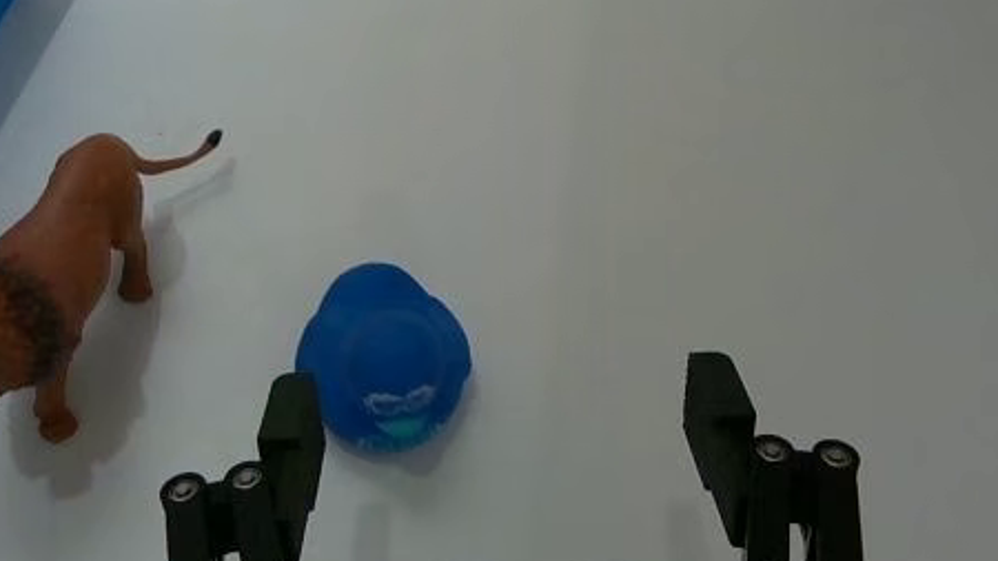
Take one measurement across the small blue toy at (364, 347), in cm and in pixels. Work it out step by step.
Actual size ~ 4.5 cm
Endpoints: (320, 308), (447, 419)
Apparent size = sqrt((447 - 320)**2 + (419 - 308)**2) = 169 px
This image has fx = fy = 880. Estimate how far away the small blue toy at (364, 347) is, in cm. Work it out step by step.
Depth = focal length * actual size / apparent size = 880 * 4.5 / 169 = 23.4 cm
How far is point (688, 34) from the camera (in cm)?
35.4
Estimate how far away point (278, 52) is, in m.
0.319
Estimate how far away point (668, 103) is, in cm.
33.0
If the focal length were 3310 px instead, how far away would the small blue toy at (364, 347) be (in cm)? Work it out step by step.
Depth = focal length * actual size / apparent size = 3310 * 4.5 / 169 = 88.1 cm
